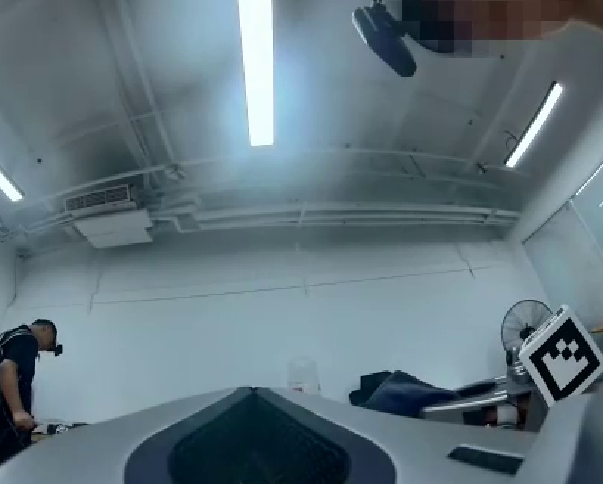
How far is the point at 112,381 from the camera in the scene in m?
1.49

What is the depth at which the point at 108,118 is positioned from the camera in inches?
63.86

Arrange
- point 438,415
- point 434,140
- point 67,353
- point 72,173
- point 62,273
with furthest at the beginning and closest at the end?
point 434,140, point 62,273, point 72,173, point 67,353, point 438,415

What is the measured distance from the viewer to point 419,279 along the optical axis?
2.76 meters

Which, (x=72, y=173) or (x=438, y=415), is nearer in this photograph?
(x=438, y=415)

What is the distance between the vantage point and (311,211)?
2.46 m

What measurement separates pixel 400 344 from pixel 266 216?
6.631 ft

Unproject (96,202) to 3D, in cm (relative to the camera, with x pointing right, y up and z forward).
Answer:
(-209.9, 49.9, 174.4)

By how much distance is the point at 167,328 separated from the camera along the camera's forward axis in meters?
1.96

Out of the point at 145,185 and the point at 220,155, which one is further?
the point at 145,185

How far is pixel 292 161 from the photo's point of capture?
111.56 inches

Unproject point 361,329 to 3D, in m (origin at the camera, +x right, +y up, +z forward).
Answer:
(0.671, -0.920, 2.268)

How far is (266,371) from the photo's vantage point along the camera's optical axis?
73.98 inches

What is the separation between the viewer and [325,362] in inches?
79.22

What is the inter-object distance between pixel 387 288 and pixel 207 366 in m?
2.20

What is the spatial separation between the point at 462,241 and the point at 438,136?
5.357 ft

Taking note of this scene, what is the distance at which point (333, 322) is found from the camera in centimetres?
226.9

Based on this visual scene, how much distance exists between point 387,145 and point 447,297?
2.21 meters

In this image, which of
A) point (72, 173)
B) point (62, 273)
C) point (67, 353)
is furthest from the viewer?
point (62, 273)

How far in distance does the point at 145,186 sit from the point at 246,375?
234.0cm

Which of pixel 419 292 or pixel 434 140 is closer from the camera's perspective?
pixel 419 292

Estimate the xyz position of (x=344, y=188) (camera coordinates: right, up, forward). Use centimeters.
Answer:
(61.3, 76.8, 321.6)

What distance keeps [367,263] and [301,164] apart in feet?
4.96
